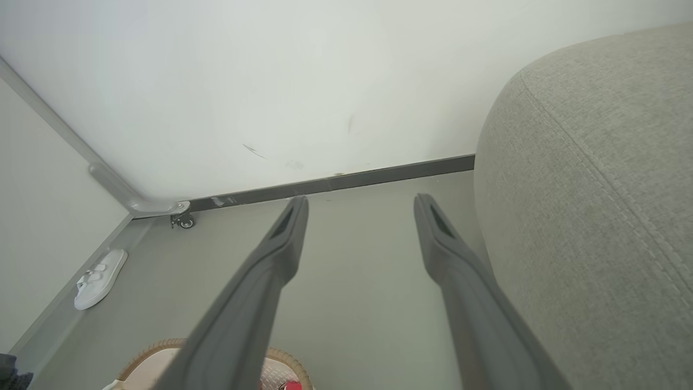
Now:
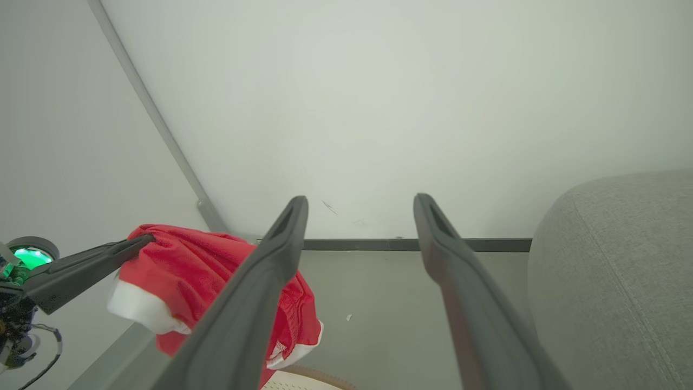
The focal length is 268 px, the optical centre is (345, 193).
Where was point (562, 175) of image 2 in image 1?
[505, 75]
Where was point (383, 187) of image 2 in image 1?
[310, 116]
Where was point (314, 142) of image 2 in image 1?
[212, 66]
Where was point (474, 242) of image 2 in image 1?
[417, 168]
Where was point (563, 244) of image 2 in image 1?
[512, 141]
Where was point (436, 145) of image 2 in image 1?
[361, 52]
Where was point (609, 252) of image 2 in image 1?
[573, 135]
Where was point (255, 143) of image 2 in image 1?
[137, 79]
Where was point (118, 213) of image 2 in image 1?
out of view
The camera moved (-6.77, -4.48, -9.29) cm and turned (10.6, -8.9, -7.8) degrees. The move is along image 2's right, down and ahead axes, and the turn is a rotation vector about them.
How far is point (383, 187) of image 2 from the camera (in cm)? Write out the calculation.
Match in image 1: (310, 116)
Lens distortion: small
Corrected for the turn = (310, 116) rotated by (-10.6, 8.9, 7.8) degrees = (359, 167)
Parallax in x = 359 − 383 = -24 px
Pixels from centre = 359 − 345 = 14 px
Depth = (focal length × move right − pixels from centre × move ahead) ÷ parallax = (268 × (-6.77) − 14 × (-9.29)) ÷ (-24) = (-1814.36 − (-130.06)) ÷ (-24) = -1684.3 ÷ (-24) = 70.2 cm
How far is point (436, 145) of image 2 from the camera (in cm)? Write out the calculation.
Match in image 1: (361, 52)
Lens distortion: small
Corrected for the turn = (361, 52) rotated by (-10.6, 8.9, 7.8) degrees = (416, 113)
Parallax in y = 113 − 145 = -32 px
Pixels from centre = 113 − 193 = -80 px
Depth = (focal length × move down − pixels from centre × move ahead) ÷ parallax = (268 × (-4.48) − (-80) × (-9.29)) ÷ (-32) = (-1200.64 − 743.2) ÷ (-32) = -1943.84 ÷ (-32) = 60.7 cm
